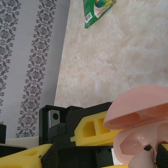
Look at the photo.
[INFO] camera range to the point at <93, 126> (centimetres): 13
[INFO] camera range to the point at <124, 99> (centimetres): 10
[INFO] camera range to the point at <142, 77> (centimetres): 39
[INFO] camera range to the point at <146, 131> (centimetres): 10
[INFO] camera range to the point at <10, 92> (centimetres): 68
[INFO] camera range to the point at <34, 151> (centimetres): 8
